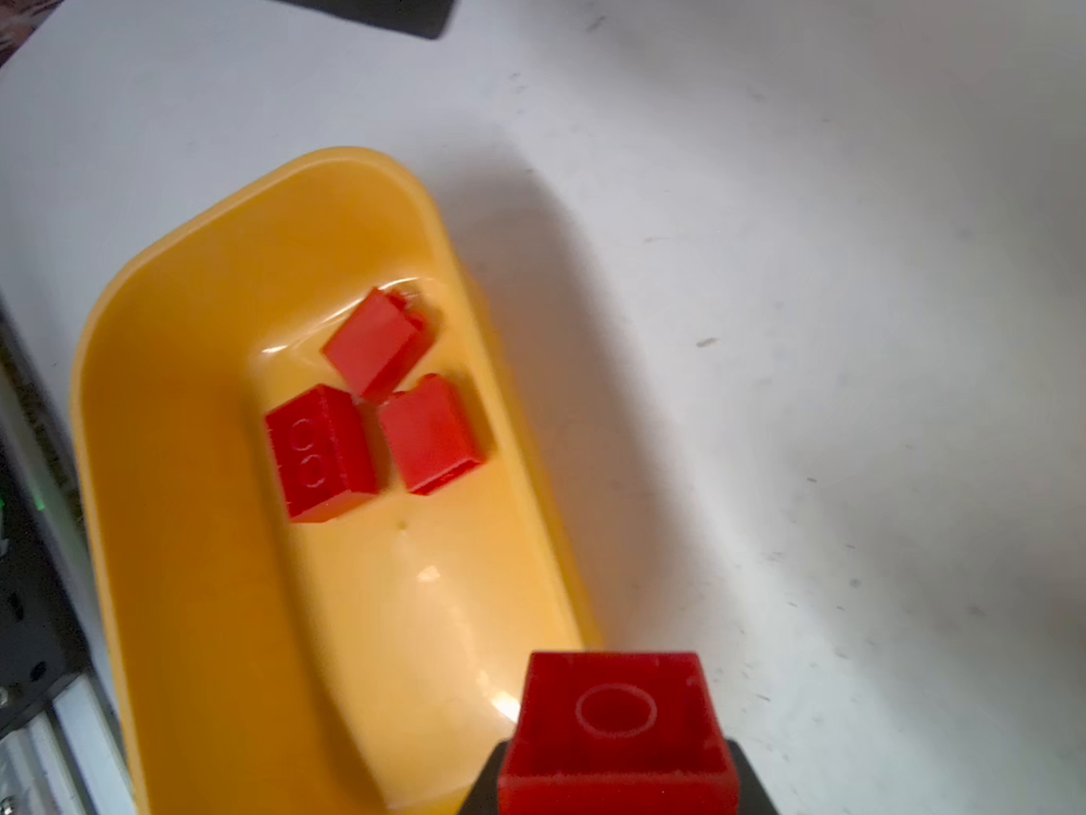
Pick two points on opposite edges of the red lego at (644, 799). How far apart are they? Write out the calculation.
True size ≈ 3.3 cm
Edges: (498, 799), (738, 799)
Size in pixels = 738 - 498 = 240 px
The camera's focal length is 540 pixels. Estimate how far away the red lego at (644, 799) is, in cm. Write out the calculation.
Distance = focal length · true size / size in pixels = 540 · 3.3 / 240 = 7.4 cm
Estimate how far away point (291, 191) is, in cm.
20.3
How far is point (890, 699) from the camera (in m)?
0.195
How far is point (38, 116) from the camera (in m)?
0.327
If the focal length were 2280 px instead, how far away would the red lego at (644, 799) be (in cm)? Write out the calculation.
Distance = focal length · true size / size in pixels = 2280 · 3.3 / 240 = 31.4 cm
